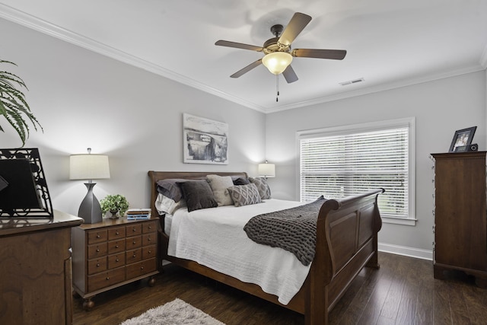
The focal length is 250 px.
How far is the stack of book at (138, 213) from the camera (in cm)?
277.0
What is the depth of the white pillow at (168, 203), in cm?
313.5
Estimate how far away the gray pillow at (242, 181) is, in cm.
400.0
